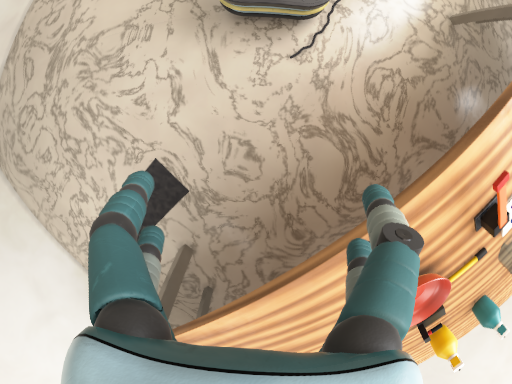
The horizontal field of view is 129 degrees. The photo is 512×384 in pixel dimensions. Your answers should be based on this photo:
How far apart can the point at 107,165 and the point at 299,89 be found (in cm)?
109.5

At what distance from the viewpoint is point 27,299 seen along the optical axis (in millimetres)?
910

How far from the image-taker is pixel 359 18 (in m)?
0.75

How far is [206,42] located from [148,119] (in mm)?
460

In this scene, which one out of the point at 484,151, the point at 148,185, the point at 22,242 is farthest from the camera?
the point at 22,242

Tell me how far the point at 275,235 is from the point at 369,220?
1.19m

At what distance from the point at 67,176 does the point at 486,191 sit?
1.92 metres

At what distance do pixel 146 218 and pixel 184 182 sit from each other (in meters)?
0.36

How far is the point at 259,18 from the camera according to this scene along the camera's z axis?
2.586ft

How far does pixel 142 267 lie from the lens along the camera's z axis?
0.185 ft

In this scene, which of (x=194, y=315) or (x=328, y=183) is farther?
(x=194, y=315)

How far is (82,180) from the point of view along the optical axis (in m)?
1.15

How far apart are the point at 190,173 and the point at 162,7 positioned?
85.2 cm

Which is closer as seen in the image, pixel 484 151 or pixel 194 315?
pixel 484 151

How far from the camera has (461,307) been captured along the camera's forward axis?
1.619ft

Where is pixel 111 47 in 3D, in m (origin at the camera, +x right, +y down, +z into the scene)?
(-0.728, -0.728, 0.825)

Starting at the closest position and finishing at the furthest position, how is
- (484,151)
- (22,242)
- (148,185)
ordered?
(148,185), (484,151), (22,242)

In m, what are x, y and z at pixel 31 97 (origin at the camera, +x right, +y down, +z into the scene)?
(-1.503, -0.633, 0.898)

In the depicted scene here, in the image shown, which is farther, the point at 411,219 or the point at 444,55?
the point at 444,55

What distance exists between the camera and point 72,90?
90.9 centimetres

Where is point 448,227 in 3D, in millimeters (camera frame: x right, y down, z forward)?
(394, 73, 347)

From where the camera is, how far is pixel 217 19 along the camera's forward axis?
79.2 centimetres

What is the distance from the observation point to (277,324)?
0.47 m
